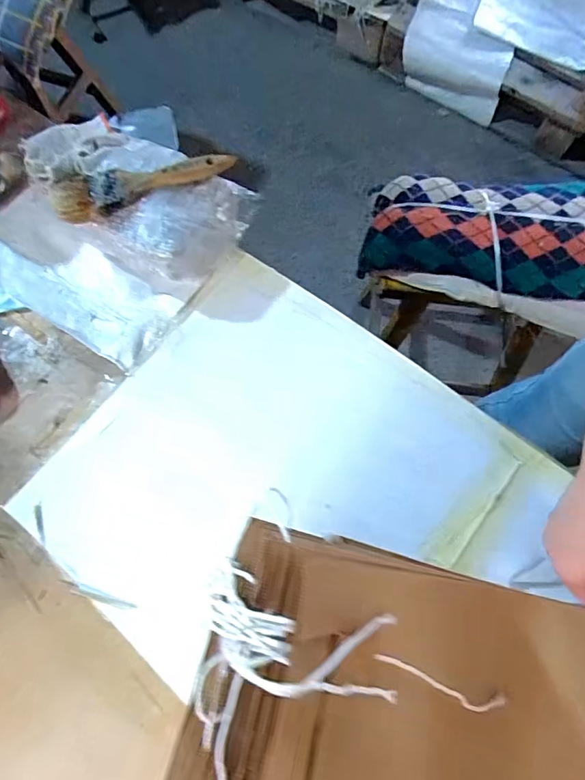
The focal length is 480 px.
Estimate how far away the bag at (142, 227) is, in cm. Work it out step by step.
Edge pixels: (25, 140), (225, 251)
Physical size parallel to the image plane ≈ 24.7 cm
Apparent size = √((225 − 25)² + (251 − 140)²) = 229 px
Depth = focal length × physical size ÷ apparent size = 480 × 24.7 ÷ 229 = 51.8 cm
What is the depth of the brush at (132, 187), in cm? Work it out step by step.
Edge pixels: (49, 191), (237, 163)
Physical size parallel to the image plane ≈ 18.7 cm
Apparent size = √((237 − 49)² + (191 − 163)²) = 190 px
Depth = focal length × physical size ÷ apparent size = 480 × 18.7 ÷ 190 = 47.2 cm
